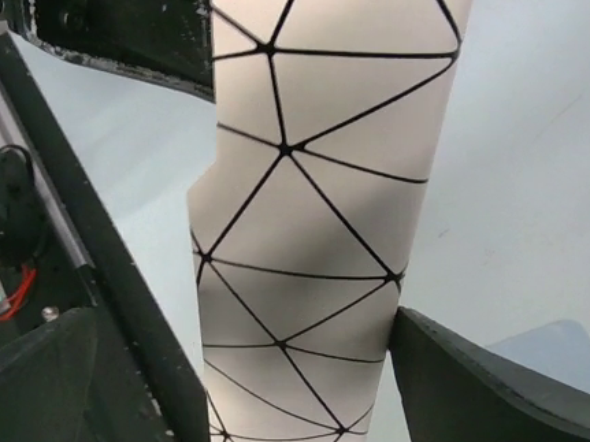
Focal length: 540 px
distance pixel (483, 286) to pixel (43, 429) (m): 0.39
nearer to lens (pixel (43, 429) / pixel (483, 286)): pixel (43, 429)
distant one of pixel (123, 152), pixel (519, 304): pixel (123, 152)
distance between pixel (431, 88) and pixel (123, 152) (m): 0.47
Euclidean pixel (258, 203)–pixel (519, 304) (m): 0.37
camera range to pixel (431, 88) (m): 0.10
